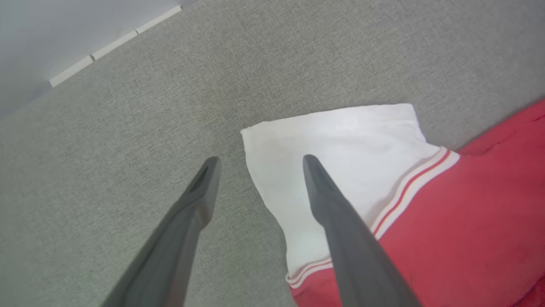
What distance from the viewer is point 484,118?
0.552 ft

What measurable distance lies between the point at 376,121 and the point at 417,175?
0.055m

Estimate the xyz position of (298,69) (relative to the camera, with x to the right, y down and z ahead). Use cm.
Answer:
(1.9, -5.9, 16.0)

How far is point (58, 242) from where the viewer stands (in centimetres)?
15.1

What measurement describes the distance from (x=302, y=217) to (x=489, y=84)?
19.3cm

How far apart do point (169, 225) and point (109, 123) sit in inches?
5.20

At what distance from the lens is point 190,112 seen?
157 mm

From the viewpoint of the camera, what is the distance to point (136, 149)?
155 millimetres

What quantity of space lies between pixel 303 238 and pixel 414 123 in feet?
0.407

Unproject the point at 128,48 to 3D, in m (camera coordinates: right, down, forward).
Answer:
(-0.114, -0.077, 0.159)

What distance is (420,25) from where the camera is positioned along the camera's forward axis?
16.6 centimetres

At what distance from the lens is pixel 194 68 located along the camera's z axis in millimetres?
159

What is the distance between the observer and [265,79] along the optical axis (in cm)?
15.9

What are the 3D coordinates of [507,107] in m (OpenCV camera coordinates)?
(0.201, -0.033, 0.170)

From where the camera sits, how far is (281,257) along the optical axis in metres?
0.159

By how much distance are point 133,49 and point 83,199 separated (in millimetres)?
122

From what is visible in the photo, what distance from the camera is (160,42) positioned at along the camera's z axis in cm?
16.0
